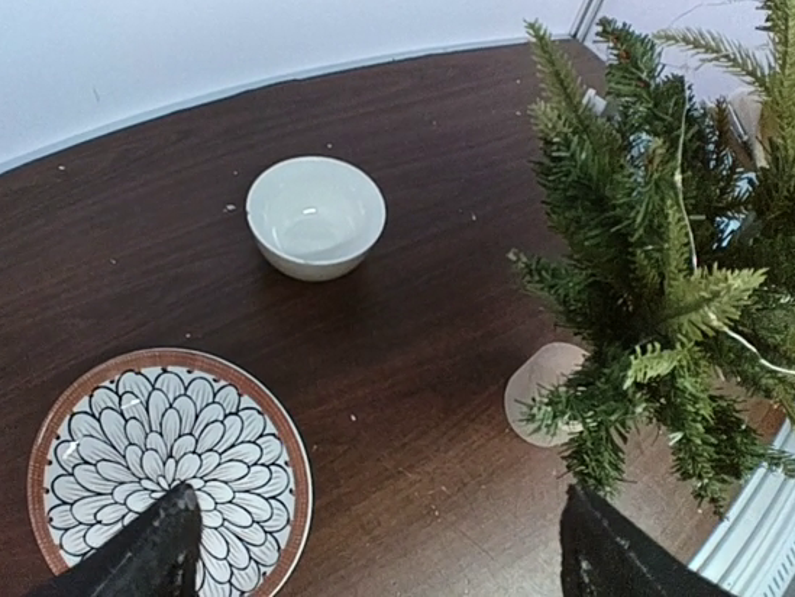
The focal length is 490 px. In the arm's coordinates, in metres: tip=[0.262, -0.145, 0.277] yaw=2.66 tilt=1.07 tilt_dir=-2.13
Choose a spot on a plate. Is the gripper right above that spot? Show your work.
Plate: pixel (157, 419)
Where the gripper would land: (324, 557)
Offset right in the image ≈ -0.134 m
Offset up in the image ≈ 0.088 m
Image right, in the arm's axes = (cos(yaw), sin(yaw)) = (cos(2.66), sin(2.66)) = (-0.886, 0.463)
Image up, in the arm's axes = (-sin(yaw), cos(yaw)) = (-0.463, -0.886)
Move = offset right × image right + offset up × image up = -0.134 × (-0.886, 0.463) + 0.088 × (-0.463, -0.886) = (0.078, -0.140) m
Goal = tip + move = (0.262, -0.145) + (0.078, -0.140) = (0.340, -0.285) m
Length of the move = √(0.078² + (-0.140)²) = 0.160 m
Lined up (within 0.02 m)? 0.160 ≥ 0.02, so no
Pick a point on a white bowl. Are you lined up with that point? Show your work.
White bowl: pixel (314, 209)
Where the gripper would land: (324, 557)
Offset right in the image ≈ -0.030 m
Offset up in the image ≈ 0.297 m
Image right, in the arm's axes = (cos(yaw), sin(yaw)) = (cos(2.66), sin(2.66)) = (-0.886, 0.463)
Image up, in the arm's axes = (-sin(yaw), cos(yaw)) = (-0.463, -0.886)
Move = offset right × image right + offset up × image up = -0.030 × (-0.886, 0.463) + 0.297 × (-0.463, -0.886) = (-0.111, -0.277) m
Goal = tip + move = (0.262, -0.145) + (-0.111, -0.277) = (0.151, -0.422) m
Length of the move = √((-0.111)² + (-0.277)²) = 0.298 m
Lined up (within 0.02 m)? 0.298 ≥ 0.02, so no
